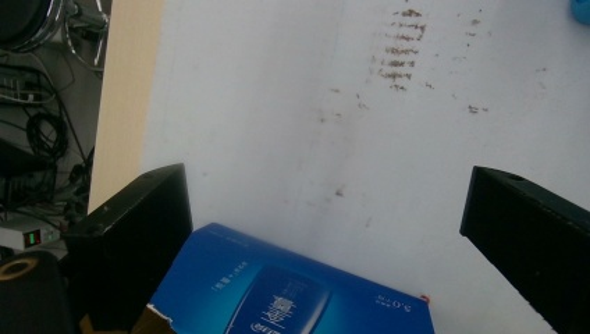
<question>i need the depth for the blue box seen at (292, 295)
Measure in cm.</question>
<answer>24.8</answer>
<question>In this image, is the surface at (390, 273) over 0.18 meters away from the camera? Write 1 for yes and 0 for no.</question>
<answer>1</answer>
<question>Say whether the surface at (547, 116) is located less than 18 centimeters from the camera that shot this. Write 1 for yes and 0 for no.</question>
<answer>0</answer>
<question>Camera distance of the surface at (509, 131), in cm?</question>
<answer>26.1</answer>
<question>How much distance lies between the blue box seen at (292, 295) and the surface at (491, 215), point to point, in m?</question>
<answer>0.198</answer>
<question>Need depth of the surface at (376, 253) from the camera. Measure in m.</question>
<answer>0.305</answer>
